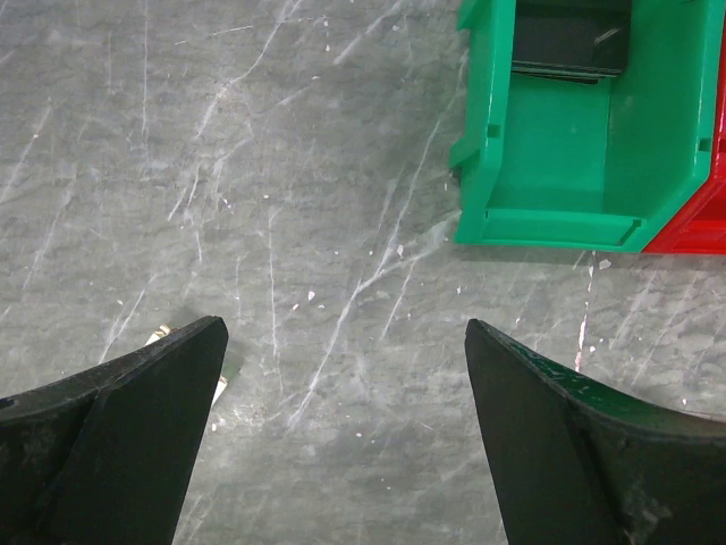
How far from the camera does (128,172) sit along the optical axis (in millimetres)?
288

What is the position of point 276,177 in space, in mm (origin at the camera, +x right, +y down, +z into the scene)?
(-57, -64, 293)

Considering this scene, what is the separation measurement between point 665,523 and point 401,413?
25.4 cm

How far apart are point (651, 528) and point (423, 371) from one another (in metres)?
0.244

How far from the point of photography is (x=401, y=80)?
0.294 m

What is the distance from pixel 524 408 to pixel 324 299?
0.203 m

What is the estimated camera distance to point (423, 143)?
0.975 feet

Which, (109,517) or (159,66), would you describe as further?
(159,66)

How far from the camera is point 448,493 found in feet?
1.028

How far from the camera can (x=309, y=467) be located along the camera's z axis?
1.006ft

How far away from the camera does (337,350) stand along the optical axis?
303mm

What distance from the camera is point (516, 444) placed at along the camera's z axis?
11.2cm

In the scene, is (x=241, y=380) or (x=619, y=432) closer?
(x=619, y=432)

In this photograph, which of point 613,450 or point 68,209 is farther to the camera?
point 68,209

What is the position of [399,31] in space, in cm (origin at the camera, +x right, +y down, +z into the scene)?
(2.5, -16.1, 29.2)

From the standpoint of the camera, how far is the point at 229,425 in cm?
30.2

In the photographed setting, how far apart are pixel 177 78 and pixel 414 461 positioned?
0.993 ft

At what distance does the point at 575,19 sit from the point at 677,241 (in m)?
0.153

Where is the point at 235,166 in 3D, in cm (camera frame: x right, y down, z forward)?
(-8.3, -7.2, 29.1)

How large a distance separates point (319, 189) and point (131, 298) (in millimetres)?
144

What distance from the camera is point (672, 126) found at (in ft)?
0.800
